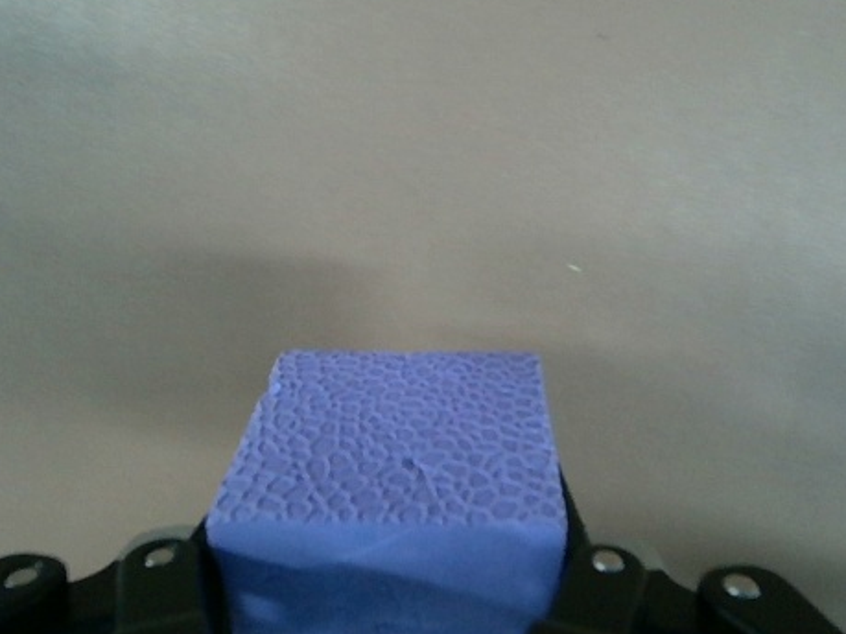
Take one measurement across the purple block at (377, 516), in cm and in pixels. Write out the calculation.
True size ≈ 5.8 cm
Opposite edges: (209, 516), (564, 516)
Size in pixels = 564 - 209 = 355 px
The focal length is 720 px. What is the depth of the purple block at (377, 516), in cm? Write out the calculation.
Distance = focal length * true size / size in pixels = 720 * 5.8 / 355 = 11.8 cm
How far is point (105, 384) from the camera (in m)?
0.28
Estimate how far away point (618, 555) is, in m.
0.11
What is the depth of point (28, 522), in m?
0.28
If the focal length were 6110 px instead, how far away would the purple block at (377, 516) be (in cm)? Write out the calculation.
Distance = focal length * true size / size in pixels = 6110 * 5.8 / 355 = 99.8 cm
